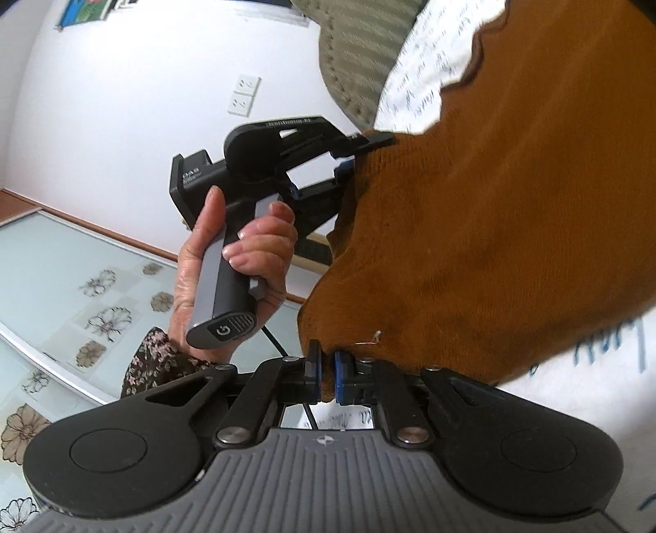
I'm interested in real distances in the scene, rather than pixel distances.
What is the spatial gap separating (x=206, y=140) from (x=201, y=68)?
33.7 centimetres

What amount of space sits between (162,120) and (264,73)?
0.499 meters

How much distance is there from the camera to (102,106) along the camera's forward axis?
104.3 centimetres

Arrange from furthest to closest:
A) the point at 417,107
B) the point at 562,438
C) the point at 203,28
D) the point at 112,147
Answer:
the point at 112,147 → the point at 203,28 → the point at 417,107 → the point at 562,438

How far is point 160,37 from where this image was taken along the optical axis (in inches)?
36.88

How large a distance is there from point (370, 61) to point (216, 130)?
2.251 ft

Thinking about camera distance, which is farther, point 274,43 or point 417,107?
point 274,43

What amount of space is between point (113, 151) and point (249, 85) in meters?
0.747

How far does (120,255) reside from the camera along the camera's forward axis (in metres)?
1.232

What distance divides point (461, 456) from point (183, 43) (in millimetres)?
1545

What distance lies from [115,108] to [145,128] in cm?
24.2

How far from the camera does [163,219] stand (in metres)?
1.284

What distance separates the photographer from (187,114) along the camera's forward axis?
1094mm

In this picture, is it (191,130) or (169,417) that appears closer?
(169,417)

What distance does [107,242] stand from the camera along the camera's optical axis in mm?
1285

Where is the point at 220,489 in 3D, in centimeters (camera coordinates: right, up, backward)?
(-1.7, -3.6, -4.0)

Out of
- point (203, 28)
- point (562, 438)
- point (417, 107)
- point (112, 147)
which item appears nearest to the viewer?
point (562, 438)

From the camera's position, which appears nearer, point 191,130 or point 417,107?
point 417,107

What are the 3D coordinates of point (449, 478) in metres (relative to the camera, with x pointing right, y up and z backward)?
(0.023, -0.037, -0.043)

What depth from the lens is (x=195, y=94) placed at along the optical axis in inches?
41.70

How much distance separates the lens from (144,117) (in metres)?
1.085

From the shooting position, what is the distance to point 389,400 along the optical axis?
7.1 cm

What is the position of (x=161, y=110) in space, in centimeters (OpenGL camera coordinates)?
(-72.5, 73.0, -108.0)
